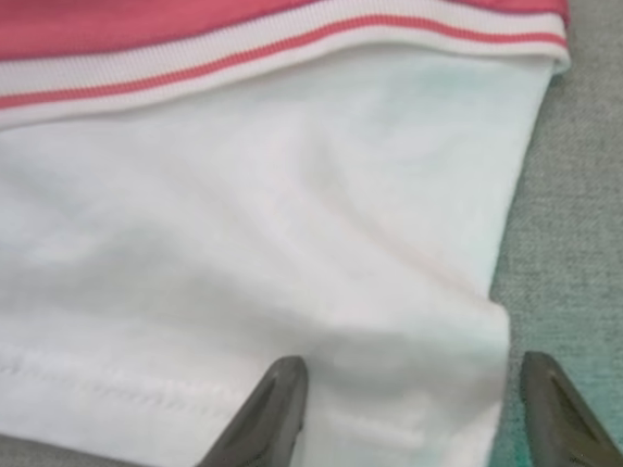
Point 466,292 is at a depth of 103 mm.
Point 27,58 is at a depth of 141 mm.
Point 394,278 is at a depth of 104 mm.
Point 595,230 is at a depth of 113 mm.
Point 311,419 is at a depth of 101 mm.
